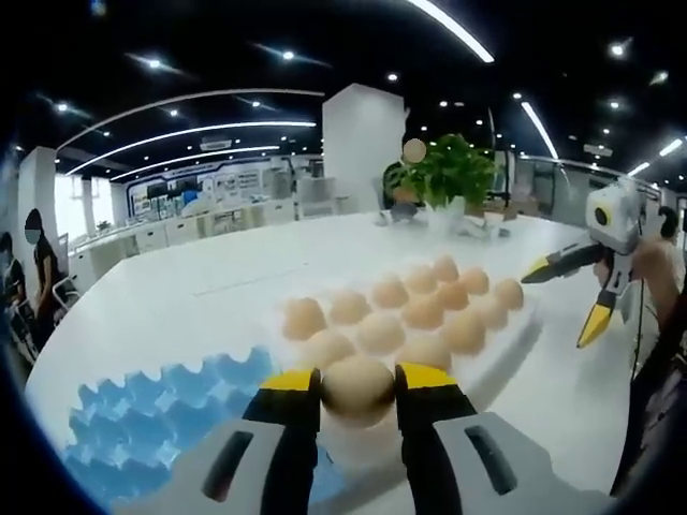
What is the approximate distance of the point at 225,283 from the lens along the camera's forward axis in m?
0.389

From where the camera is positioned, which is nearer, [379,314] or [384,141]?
[379,314]

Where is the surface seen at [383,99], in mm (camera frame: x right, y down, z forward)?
(499, -2629, 2983)

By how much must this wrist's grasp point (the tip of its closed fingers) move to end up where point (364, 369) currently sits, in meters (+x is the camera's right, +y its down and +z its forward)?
(0.008, 0.002, -0.022)

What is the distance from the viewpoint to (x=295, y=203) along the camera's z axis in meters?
2.706

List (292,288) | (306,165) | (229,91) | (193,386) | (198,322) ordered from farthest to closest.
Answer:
1. (306,165)
2. (229,91)
3. (292,288)
4. (198,322)
5. (193,386)

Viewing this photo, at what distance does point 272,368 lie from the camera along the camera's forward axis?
159 millimetres

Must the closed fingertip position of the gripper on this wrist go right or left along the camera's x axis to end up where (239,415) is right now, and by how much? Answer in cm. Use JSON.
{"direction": "left", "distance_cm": 7.4}

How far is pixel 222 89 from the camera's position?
241.7 cm

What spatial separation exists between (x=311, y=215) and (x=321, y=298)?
8.697 feet

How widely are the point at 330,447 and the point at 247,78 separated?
407.5cm

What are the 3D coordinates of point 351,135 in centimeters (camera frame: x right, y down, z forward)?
(-2.1, -189.4, 305.6)

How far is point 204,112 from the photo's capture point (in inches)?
115.45

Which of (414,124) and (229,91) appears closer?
(229,91)

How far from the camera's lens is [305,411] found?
6.8 centimetres

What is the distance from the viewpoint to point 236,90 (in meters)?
2.589

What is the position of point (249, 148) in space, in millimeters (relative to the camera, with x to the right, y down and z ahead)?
(-2400, -2627, 4431)

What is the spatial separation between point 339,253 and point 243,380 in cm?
41.5

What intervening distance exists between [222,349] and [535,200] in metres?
6.324

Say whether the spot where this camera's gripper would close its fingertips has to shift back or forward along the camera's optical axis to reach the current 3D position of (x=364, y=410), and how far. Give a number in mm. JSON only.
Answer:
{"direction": "back", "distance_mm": 37}

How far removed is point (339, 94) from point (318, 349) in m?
3.980

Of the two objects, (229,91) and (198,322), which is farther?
(229,91)

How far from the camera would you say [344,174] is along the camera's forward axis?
134.27 inches

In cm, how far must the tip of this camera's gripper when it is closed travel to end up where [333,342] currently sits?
4.4

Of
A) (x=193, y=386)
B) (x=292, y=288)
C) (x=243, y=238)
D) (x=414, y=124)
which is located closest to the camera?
(x=193, y=386)

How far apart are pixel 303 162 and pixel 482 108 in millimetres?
4173

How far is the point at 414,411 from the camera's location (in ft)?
0.207
